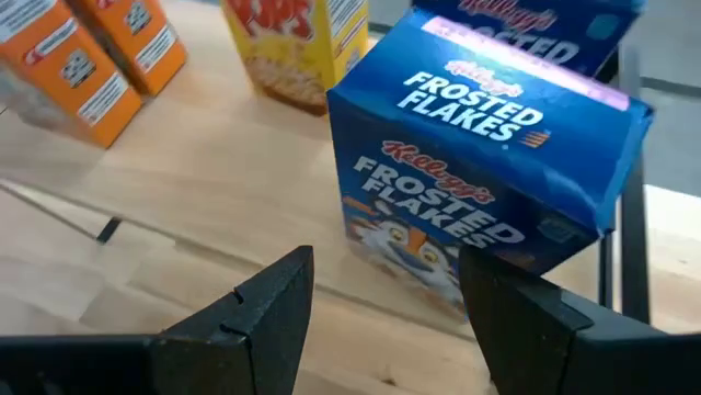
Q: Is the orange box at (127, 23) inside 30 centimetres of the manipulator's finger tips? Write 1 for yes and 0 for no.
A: 1
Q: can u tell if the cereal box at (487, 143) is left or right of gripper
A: Right.
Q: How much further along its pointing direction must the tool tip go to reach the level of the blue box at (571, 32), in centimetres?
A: Roughly 3.4 centimetres.
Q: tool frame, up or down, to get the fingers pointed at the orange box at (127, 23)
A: Up.
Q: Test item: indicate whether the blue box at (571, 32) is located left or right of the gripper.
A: Right.
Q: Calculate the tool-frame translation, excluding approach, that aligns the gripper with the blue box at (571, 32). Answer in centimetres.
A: 6.1 centimetres right; 6.6 centimetres up.
